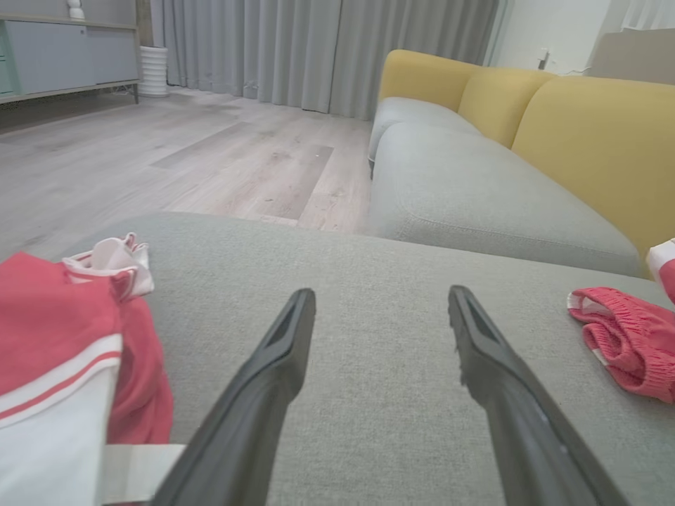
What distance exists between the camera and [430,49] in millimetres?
3287

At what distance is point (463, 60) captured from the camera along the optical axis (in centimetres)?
328.8

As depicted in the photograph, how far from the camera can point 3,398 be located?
0.172 metres

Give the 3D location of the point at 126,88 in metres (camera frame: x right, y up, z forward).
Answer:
(-1.639, 1.291, 2.887)

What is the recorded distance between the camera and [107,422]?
17.1cm

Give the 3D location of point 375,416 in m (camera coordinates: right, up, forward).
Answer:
(0.025, -0.108, 0.220)

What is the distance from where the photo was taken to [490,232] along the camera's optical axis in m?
0.641

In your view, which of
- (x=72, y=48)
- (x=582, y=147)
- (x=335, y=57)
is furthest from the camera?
(x=335, y=57)

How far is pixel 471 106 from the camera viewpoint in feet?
7.412

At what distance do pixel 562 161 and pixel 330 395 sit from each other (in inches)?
48.49

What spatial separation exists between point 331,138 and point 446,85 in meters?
0.979

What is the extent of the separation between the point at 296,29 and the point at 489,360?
3.922 meters

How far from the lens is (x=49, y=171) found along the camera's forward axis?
4.766 feet

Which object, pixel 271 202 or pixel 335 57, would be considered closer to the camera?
pixel 271 202

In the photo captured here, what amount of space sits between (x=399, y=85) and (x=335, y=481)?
2926mm

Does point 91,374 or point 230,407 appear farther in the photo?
point 91,374

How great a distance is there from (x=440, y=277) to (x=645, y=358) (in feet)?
0.650

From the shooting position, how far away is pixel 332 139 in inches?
103.65

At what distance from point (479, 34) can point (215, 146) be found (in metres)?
2.769

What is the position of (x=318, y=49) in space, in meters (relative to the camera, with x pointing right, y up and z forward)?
(-0.172, 1.954, 3.389)

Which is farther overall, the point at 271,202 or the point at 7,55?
the point at 7,55

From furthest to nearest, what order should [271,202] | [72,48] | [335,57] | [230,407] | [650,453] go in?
[335,57], [72,48], [271,202], [650,453], [230,407]

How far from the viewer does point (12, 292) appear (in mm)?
203
